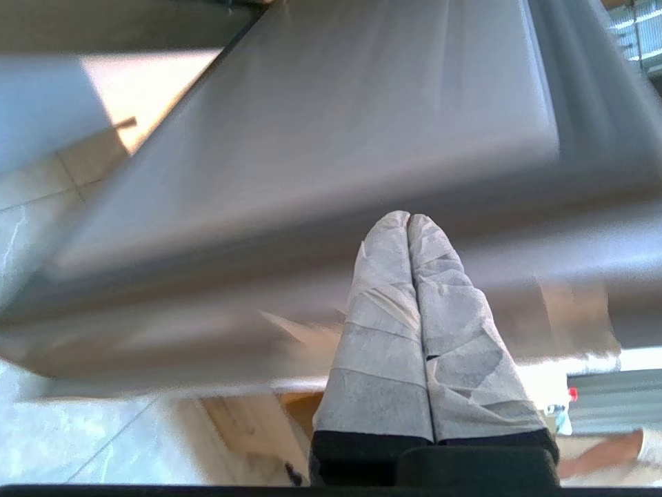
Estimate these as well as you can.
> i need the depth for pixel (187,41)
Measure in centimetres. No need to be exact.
About 57 centimetres from the camera.
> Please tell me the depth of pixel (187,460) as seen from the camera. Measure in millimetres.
Close to 1330 millimetres.
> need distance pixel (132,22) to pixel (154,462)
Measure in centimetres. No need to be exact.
Just about 114 centimetres.
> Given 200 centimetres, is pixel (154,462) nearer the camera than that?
Yes
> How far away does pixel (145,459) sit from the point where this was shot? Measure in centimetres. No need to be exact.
122 centimetres from the camera.
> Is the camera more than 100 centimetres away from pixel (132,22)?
No
